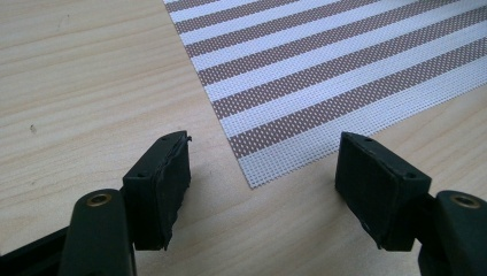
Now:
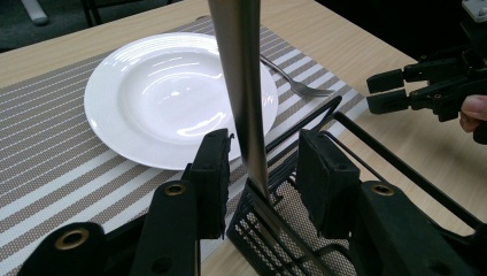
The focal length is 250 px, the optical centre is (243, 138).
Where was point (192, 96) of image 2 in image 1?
out of view
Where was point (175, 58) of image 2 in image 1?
out of view
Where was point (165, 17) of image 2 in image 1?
out of view
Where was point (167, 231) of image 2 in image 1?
on the gripper
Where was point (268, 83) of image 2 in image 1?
out of view
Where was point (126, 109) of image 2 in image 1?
out of view
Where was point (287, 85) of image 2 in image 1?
out of view
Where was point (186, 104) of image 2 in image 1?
out of view
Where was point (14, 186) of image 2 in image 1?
out of view
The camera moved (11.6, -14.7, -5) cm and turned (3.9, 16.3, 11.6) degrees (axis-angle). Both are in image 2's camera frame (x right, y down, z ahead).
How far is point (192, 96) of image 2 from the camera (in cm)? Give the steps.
In image 1: out of view, so can't triangulate
Depth by eye ~ 31.4 cm
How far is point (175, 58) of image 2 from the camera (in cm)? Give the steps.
In image 1: out of view, so can't triangulate
Depth by eye ~ 33.0 cm
